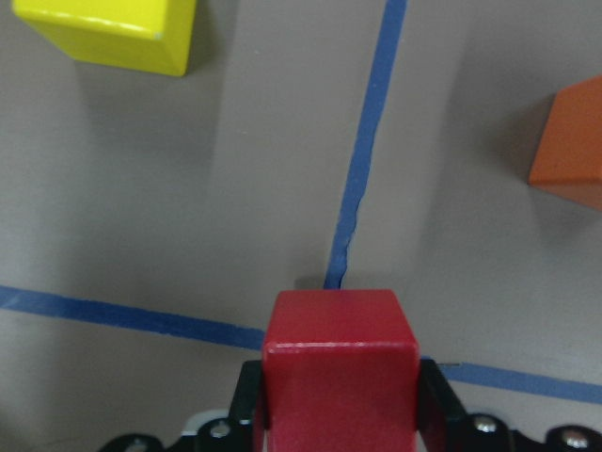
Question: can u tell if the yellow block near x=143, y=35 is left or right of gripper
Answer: Left.

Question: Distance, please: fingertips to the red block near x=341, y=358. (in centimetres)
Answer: Approximately 3.1 cm.

